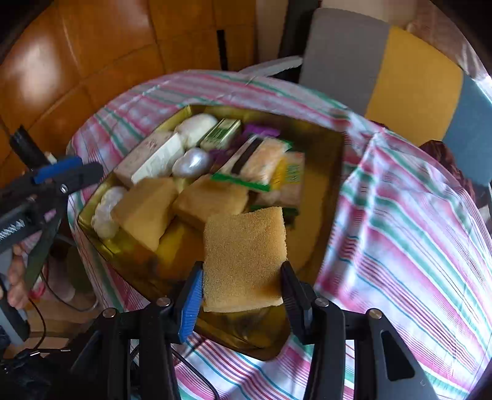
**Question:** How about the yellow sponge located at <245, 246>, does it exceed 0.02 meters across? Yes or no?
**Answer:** Yes

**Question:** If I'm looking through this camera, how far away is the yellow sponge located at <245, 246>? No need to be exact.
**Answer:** Around 12 centimeters

